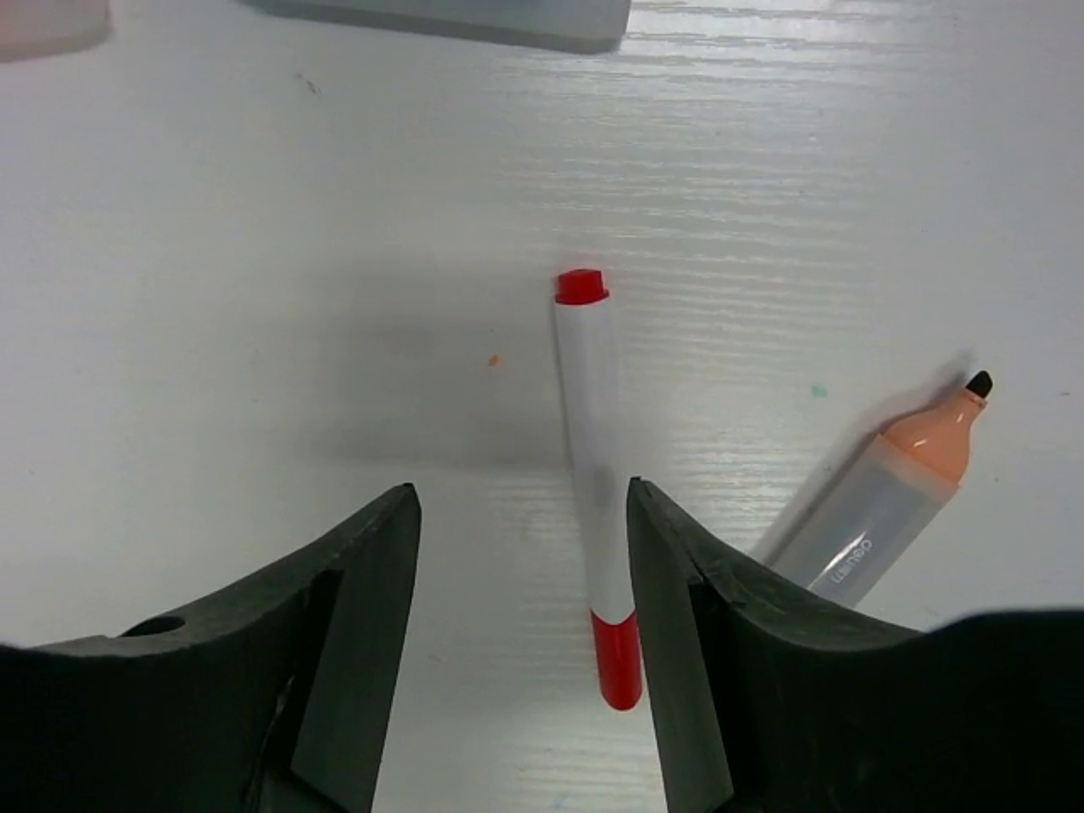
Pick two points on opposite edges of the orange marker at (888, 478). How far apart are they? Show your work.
Real size ~ 2.2 cm
Edges: (860, 453), (932, 516)
Size in pixels = sqrt((932 - 860)**2 + (516 - 453)**2) = 96 px
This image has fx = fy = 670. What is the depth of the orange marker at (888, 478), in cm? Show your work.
Depth = focal length * real size / size in pixels = 670 * 2.2 / 96 = 15.4 cm
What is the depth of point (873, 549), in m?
0.168
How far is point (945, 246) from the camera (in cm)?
15.6
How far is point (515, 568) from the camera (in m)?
0.187
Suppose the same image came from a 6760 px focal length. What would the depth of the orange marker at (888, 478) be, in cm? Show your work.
Depth = focal length * real size / size in pixels = 6760 * 2.2 / 96 = 154.9 cm
